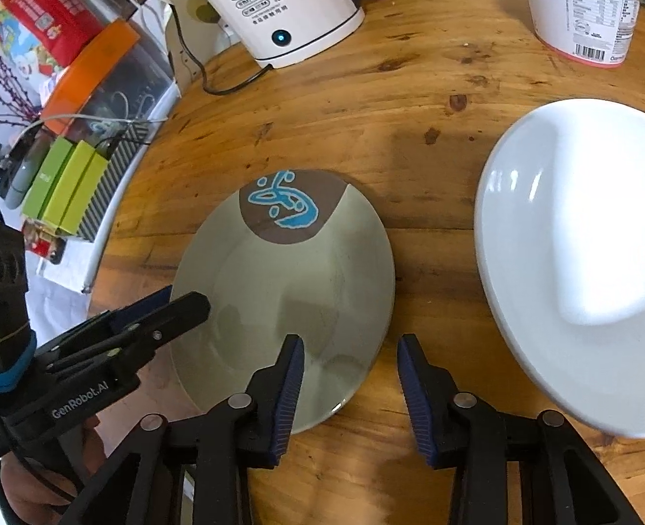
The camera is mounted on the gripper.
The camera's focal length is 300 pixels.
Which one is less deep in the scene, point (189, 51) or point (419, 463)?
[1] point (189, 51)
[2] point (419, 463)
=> [2] point (419, 463)
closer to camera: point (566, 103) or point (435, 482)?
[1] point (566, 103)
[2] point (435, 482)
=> [1] point (566, 103)
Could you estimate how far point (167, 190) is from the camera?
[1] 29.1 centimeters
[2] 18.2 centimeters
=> [1] 29.1 centimeters
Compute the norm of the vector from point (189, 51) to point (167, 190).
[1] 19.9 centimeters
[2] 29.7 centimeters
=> [2] 29.7 centimeters
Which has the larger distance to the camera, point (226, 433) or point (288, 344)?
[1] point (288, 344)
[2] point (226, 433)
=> [1] point (288, 344)
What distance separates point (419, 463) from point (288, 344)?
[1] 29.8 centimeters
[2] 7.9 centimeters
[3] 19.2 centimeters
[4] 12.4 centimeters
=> [2] 7.9 centimeters
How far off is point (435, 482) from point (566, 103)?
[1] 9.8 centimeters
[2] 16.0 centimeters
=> [2] 16.0 centimeters
